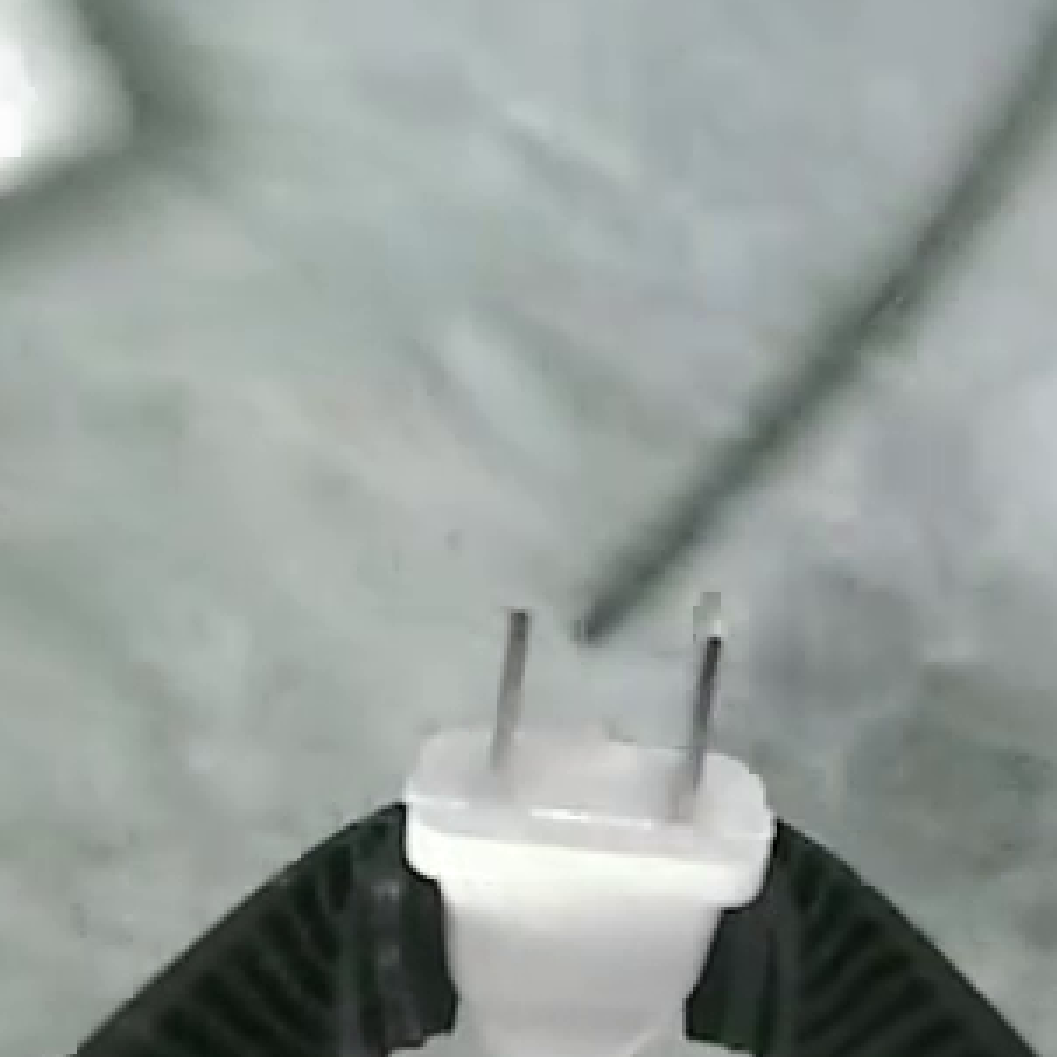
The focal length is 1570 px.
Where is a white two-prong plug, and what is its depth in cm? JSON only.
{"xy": [586, 820], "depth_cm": 11.5}
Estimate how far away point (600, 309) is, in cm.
15.0
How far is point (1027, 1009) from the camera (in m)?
0.19
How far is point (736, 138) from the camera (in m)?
0.14
